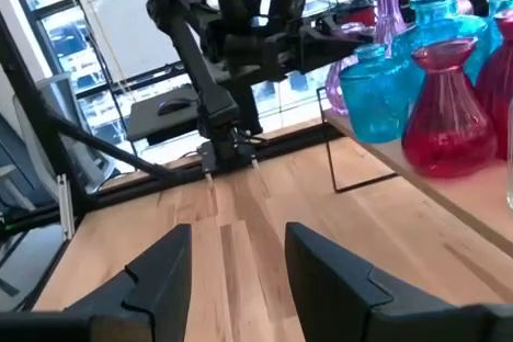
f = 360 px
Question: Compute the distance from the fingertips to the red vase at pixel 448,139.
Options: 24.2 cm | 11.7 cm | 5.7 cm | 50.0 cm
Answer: 24.2 cm

